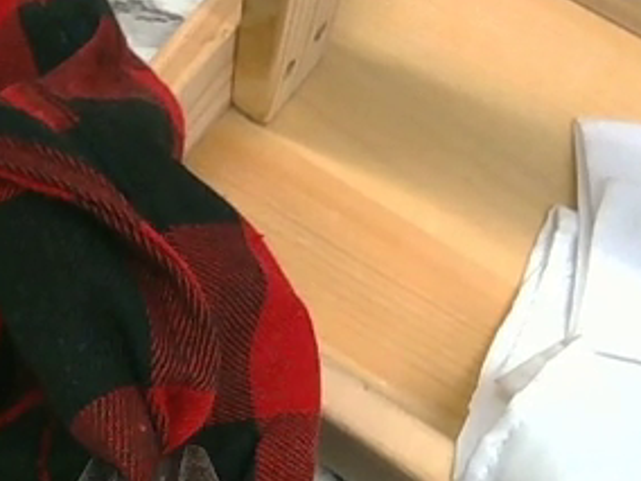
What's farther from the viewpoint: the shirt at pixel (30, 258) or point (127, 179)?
point (127, 179)

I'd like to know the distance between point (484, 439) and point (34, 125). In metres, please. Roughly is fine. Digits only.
0.16

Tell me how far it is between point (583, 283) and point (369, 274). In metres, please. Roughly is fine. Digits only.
0.07

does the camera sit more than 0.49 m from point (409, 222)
No.

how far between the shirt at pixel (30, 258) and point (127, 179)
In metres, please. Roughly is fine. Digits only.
0.03

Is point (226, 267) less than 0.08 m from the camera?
No.

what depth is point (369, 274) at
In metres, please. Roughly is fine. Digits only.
0.33

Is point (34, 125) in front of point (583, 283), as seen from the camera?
Yes.

